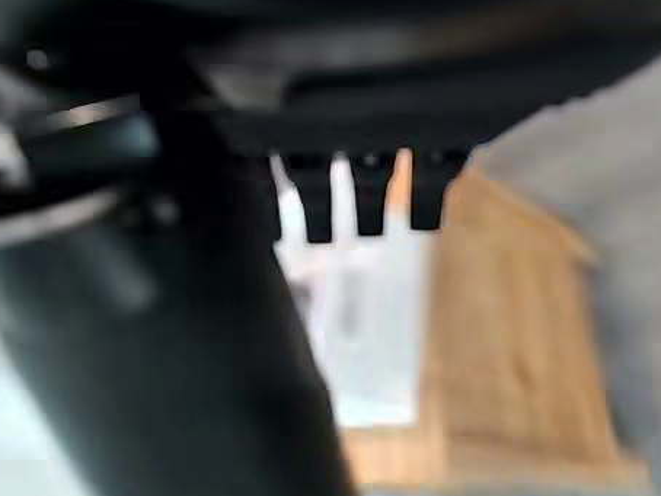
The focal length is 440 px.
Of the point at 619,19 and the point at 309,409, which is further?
the point at 309,409

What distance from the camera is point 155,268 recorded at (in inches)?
2.81

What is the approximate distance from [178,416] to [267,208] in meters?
0.041

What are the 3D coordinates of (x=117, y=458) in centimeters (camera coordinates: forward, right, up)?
(8.2, -3.7, -3.7)

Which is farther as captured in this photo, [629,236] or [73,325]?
[629,236]

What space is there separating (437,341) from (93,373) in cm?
37.2

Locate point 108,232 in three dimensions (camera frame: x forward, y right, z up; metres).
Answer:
(0.068, -0.033, 0.002)

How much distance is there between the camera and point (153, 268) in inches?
2.81

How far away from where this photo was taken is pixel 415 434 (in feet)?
1.321

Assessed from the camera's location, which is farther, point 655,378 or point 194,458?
point 655,378

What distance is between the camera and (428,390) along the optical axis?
0.398m

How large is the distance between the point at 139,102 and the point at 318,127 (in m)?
0.026

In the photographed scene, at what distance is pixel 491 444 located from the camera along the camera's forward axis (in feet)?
1.301

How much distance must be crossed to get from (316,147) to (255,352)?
4.0 cm

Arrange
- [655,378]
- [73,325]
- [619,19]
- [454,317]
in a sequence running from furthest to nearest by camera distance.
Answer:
[655,378]
[454,317]
[73,325]
[619,19]

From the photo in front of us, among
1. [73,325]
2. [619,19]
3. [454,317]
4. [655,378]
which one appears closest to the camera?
[619,19]

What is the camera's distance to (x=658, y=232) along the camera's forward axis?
1.924ft

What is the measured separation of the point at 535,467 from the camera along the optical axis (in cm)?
41.4

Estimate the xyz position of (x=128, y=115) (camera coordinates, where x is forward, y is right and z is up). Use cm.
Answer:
(6.7, -2.9, 2.0)

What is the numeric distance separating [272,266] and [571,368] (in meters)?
0.520

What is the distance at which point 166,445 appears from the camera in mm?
81

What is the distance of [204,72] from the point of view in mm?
64

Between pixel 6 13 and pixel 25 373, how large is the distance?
0.055 meters
